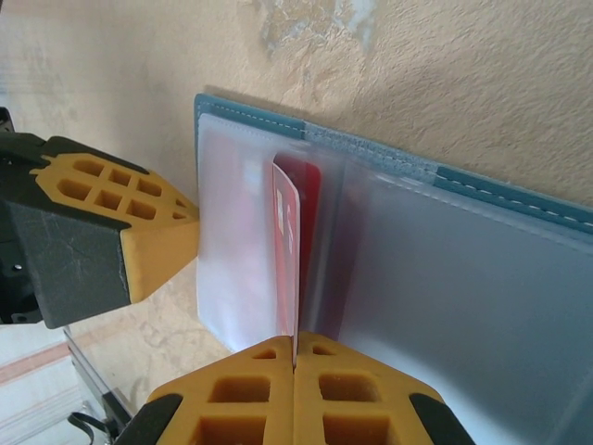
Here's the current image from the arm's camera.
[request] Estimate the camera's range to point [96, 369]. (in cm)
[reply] Around 47.1 centimeters.
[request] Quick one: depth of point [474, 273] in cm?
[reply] Around 8.3 centimeters.
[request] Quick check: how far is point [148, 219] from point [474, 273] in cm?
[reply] Around 11.7 centimeters.
